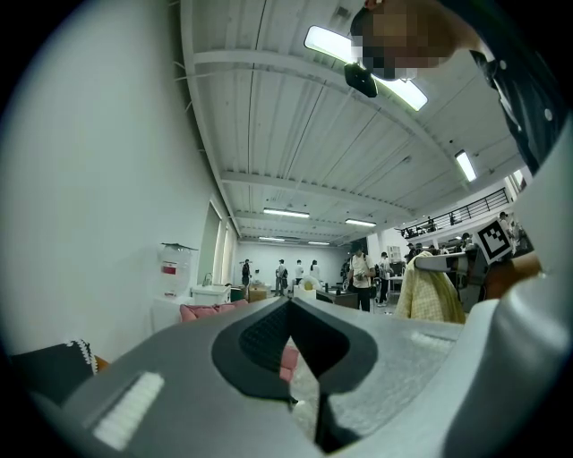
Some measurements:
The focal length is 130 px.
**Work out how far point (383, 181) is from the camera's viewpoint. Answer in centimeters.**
238

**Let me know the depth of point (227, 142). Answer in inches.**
67

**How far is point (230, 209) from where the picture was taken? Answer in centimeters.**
354

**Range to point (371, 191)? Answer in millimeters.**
2800

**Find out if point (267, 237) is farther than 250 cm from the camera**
yes

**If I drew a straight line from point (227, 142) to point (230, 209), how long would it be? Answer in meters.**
2.09

